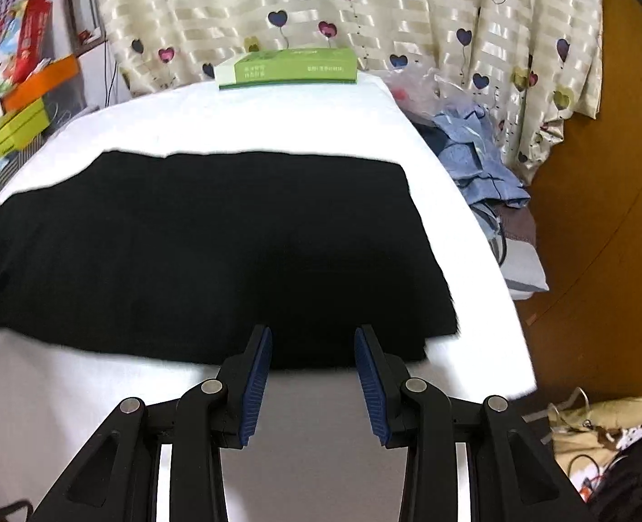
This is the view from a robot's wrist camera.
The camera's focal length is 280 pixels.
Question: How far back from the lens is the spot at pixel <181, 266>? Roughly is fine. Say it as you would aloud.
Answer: Fifteen centimetres.

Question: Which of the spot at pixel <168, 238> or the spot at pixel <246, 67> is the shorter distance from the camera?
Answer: The spot at pixel <168, 238>.

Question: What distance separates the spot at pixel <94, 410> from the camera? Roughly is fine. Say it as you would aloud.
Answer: Ten centimetres.

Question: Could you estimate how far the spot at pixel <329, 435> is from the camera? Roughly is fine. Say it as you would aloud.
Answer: Ten centimetres.

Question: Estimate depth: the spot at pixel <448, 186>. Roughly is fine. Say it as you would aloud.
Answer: Twenty-one centimetres.

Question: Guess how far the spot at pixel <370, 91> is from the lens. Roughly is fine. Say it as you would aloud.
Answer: Thirty-seven centimetres.

